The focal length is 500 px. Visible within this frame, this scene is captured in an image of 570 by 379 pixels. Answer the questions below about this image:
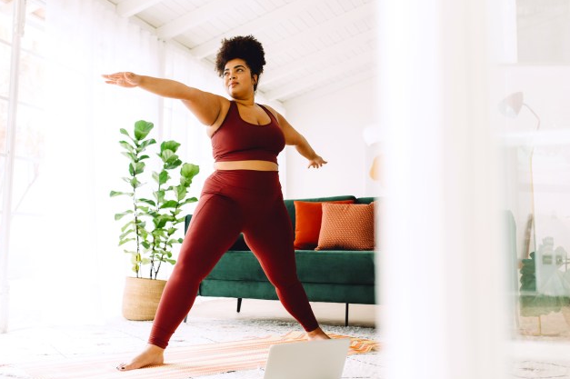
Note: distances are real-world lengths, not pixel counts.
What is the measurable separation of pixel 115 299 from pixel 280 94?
12.9 feet

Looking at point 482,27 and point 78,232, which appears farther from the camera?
point 78,232

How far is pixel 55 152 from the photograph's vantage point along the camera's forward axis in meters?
3.24

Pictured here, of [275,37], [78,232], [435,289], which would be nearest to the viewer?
[435,289]

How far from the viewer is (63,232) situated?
324 cm

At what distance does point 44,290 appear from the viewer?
3126mm

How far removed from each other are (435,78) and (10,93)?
3.19 m

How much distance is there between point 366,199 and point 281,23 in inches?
99.0

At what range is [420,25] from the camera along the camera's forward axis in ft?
1.25

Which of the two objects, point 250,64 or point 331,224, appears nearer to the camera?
point 250,64

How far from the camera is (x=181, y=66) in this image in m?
4.92

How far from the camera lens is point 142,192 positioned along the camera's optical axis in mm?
4031

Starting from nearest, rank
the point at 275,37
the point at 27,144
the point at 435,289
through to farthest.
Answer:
the point at 435,289 → the point at 27,144 → the point at 275,37

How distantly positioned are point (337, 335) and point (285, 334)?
32cm

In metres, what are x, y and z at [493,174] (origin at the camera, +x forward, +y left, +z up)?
(0.37, -0.15, 0.01)

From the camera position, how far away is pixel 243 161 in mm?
1949

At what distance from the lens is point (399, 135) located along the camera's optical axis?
0.39m

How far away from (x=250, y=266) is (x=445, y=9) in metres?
2.80

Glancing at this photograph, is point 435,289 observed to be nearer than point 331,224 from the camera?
Yes

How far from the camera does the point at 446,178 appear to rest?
36 centimetres

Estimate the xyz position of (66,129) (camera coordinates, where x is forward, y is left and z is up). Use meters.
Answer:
(3.31, 1.45, 0.40)

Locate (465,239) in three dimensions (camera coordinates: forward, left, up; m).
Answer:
(0.36, -0.13, -0.04)

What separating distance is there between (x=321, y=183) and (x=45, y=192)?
4.44m
